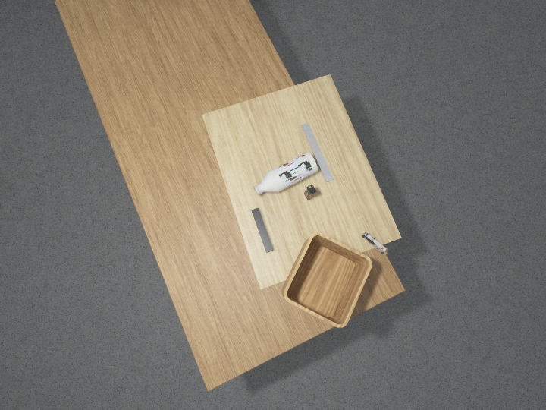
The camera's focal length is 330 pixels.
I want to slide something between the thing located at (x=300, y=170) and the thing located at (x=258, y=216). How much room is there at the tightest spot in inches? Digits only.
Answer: 1.4
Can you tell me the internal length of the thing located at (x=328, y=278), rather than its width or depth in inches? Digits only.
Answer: 6.8
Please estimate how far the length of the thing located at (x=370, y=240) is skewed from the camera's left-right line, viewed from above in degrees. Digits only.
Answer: 41
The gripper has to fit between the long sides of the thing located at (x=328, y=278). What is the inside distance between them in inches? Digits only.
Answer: 6.0
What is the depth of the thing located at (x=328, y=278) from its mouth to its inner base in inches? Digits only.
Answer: 5.5
